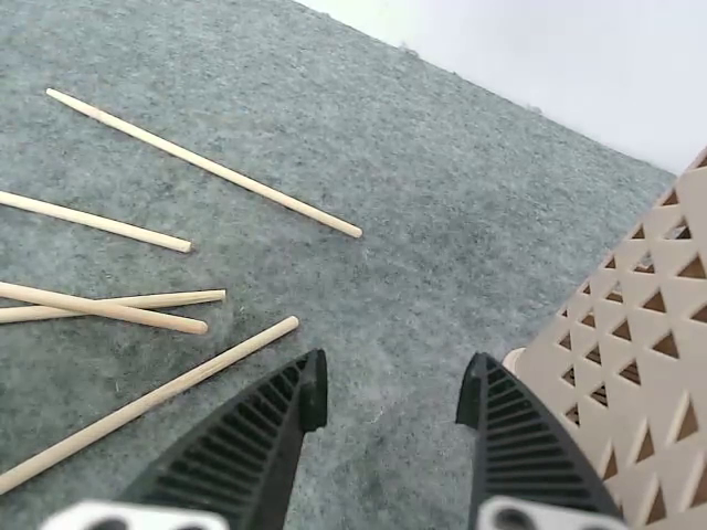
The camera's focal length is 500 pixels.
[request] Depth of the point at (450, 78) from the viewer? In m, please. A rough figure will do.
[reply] 0.33 m.
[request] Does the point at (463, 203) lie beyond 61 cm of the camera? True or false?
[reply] False.
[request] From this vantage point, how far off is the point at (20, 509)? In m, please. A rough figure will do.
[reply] 0.15 m.
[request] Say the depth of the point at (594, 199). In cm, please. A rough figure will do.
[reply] 29 cm.
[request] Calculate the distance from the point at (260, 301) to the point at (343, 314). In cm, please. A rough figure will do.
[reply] 3 cm.
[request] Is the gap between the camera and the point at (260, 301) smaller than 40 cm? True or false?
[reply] True.
